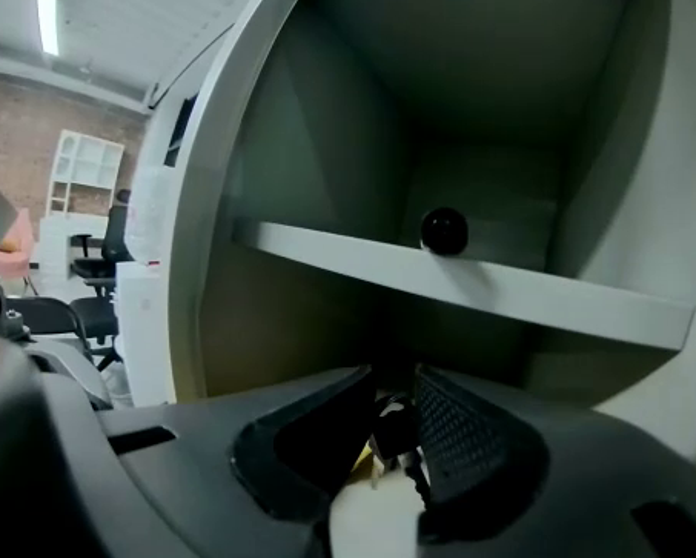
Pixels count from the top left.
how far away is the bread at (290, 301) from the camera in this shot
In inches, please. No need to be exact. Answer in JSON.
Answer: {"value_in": null}
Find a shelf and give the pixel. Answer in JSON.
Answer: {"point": [518, 291]}
